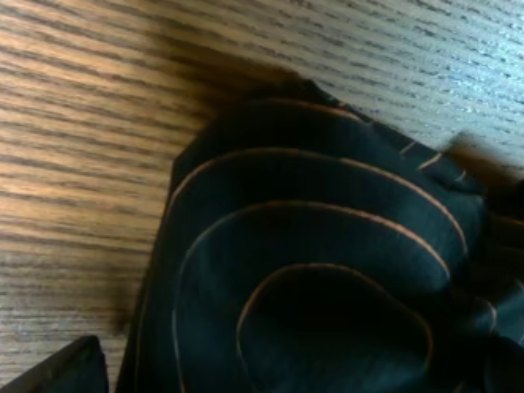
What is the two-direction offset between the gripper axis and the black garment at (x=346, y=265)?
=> 0.008 meters to the right and 0.024 meters up
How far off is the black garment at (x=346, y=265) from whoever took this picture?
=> 0.081 meters
